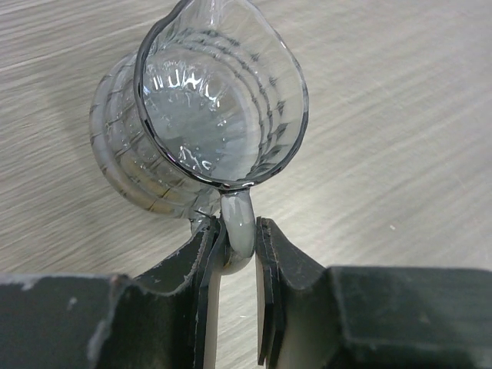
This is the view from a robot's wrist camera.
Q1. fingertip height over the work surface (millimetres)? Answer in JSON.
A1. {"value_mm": 77}

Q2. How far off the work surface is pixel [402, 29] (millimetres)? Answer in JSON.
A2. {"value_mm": 0}

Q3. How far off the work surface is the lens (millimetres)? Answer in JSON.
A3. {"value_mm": 220}

